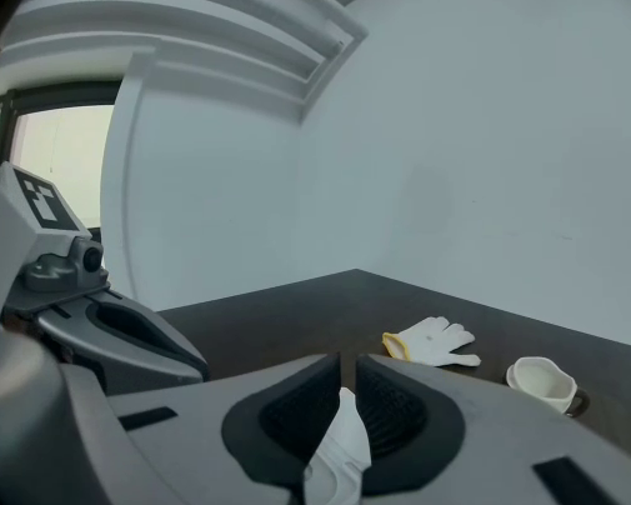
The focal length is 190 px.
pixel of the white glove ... (x=434, y=343)
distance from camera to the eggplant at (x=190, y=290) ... No eggplant in this image
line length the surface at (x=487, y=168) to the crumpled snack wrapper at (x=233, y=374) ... Crumpled snack wrapper not visible
